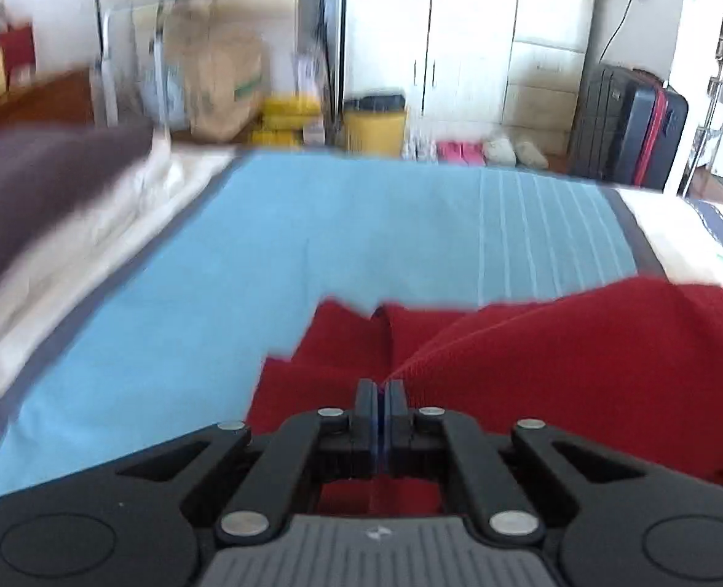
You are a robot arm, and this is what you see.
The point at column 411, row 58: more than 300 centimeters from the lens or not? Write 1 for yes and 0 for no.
0
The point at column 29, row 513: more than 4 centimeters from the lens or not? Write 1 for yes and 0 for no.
1
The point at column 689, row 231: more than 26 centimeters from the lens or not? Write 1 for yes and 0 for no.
1
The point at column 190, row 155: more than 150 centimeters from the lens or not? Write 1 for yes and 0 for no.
0
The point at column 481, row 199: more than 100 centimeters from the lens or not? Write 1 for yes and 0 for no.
0
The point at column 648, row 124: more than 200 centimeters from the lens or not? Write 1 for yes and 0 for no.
0
